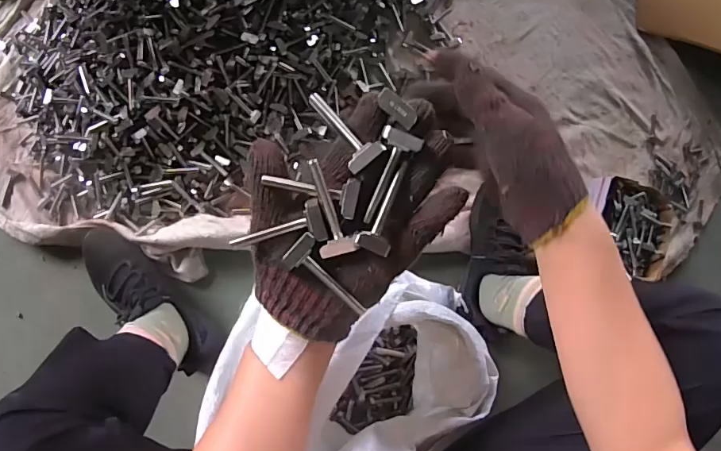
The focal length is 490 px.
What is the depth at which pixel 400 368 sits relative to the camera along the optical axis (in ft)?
1.890

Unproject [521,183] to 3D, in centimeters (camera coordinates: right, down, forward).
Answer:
(9.9, -2.7, 28.9)

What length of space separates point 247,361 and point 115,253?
36.7 centimetres

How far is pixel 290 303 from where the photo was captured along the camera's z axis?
1.007 ft

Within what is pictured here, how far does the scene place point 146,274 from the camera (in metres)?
0.573

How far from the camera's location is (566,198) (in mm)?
284

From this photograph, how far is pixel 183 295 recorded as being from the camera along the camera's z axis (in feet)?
2.019

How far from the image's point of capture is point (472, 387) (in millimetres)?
419

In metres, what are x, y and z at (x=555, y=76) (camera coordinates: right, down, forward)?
(0.327, -0.258, 0.752)

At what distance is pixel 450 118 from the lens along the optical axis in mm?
362

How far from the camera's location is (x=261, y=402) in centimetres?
29.6

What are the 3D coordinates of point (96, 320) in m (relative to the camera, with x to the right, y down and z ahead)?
(-0.374, 0.128, 0.608)

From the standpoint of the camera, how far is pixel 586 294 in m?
0.290

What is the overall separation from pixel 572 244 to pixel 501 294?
0.319m
